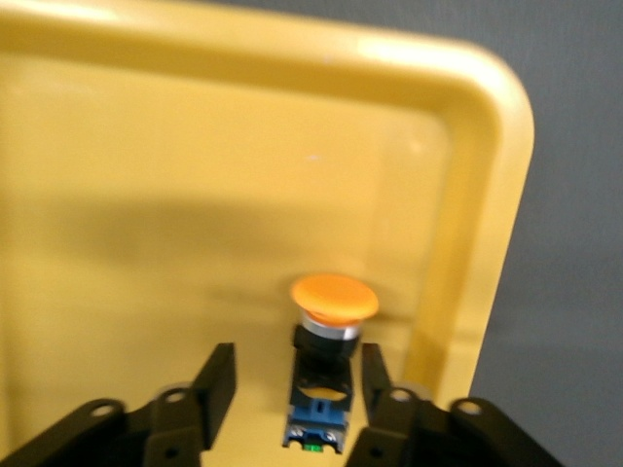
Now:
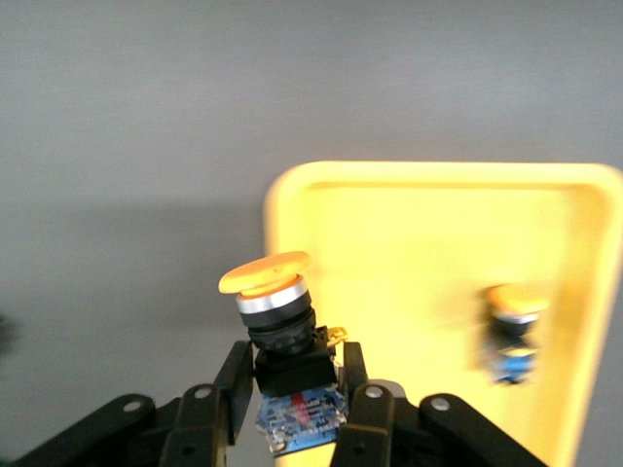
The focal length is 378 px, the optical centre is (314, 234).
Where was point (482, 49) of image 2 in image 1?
out of view
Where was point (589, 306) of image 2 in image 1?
[460, 322]
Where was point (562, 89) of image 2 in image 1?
out of view
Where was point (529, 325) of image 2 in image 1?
[354, 343]
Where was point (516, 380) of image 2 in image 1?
[328, 442]
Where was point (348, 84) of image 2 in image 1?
out of view
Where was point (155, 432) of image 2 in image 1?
on the gripper
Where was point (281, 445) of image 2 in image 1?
moved
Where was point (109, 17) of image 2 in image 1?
out of view
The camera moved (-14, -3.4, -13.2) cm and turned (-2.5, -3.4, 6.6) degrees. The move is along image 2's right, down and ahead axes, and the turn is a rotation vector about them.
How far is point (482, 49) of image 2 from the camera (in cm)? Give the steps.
Same point in image 1: out of view, so can't triangulate
Depth ≈ 27.3 cm
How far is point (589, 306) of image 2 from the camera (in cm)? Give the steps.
Same point in image 1: (460, 322)
Lens distortion: small
Corrected for the turn = (460, 322) rotated by (2.5, 3.4, -6.6) degrees = (493, 288)
Parallax in x = 493 - 589 = -96 px
Pixels from centre = 493 - 314 = 179 px
Depth = (focal length · move right - pixels from centre · move ahead) / parallax = (378 · (-14) - 179 · (-13.2)) / (-96) = (-5292 - (-2362.8)) / (-96) = -2929.2 / (-96) = 30.5 cm
